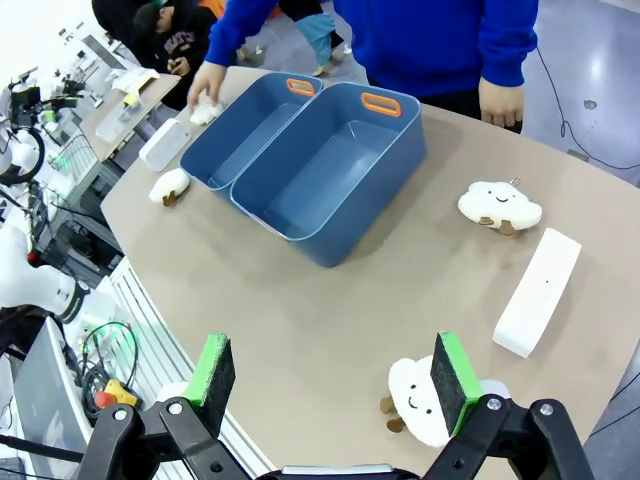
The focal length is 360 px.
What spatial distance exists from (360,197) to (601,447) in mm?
1208

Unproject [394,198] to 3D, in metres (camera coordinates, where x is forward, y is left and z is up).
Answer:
(0.533, -0.110, 0.073)

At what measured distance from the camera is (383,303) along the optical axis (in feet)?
1.51

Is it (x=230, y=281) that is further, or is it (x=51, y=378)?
(x=51, y=378)

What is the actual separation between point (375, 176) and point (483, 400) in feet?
1.30

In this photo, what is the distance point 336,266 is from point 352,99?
0.967 ft

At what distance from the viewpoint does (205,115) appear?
0.83 meters

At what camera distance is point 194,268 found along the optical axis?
0.64m

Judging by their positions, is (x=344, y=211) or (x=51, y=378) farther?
(x=51, y=378)

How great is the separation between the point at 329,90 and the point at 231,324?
42.1 centimetres

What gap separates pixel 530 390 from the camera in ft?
1.09

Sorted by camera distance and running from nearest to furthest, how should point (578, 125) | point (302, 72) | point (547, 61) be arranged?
point (578, 125)
point (547, 61)
point (302, 72)

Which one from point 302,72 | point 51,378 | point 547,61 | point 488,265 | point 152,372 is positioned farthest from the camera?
point 302,72

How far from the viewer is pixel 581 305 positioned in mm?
348

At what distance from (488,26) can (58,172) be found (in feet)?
7.81

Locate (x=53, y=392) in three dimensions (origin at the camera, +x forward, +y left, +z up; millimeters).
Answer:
(787, 777, -422)

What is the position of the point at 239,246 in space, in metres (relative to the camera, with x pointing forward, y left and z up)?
(0.614, 0.140, 0.001)

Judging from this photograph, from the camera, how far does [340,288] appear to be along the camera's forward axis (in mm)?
497

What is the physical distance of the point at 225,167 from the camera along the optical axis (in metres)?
0.73

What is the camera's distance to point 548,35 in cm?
175.5

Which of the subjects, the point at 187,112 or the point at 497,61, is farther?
the point at 187,112

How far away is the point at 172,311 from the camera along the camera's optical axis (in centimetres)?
60.9

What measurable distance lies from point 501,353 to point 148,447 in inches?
15.22
